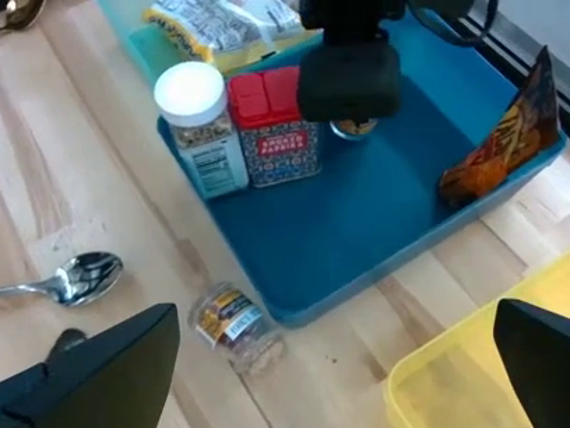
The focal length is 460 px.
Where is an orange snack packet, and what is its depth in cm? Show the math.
Location: (506, 133)
Opposite edges: (462, 203), (554, 88)
Apparent size = sqrt((554 - 462)^2 + (203 - 88)^2) = 147 px
Physical size: about 10.6 cm
Distance = focal length * physical size / apparent size = 460 * 10.6 / 147 = 33.2 cm
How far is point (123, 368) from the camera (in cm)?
8.0
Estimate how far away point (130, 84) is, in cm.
43.3
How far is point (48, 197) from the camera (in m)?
0.38
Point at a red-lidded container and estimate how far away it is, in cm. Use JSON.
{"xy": [277, 132], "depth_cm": 32.9}
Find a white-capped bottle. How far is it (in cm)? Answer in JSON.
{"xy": [200, 129], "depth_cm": 29.8}
